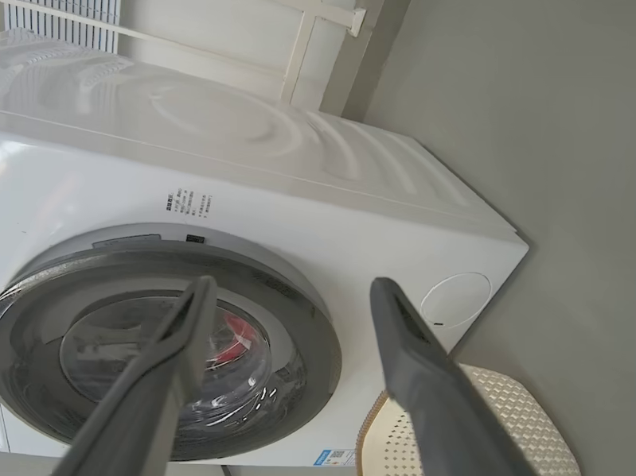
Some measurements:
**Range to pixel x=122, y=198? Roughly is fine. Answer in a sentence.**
The camera is separated from pixel x=122, y=198 by 41 centimeters.

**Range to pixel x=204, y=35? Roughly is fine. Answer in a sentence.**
The camera is separated from pixel x=204, y=35 by 122 centimeters.

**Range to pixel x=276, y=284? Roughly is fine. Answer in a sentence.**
The camera is separated from pixel x=276, y=284 by 45 centimeters.

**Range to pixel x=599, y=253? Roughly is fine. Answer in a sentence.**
The camera is separated from pixel x=599, y=253 by 51 centimeters.

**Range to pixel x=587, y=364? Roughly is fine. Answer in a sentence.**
The camera is separated from pixel x=587, y=364 by 49 centimeters.

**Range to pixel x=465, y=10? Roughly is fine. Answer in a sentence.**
The camera is separated from pixel x=465, y=10 by 86 centimeters.

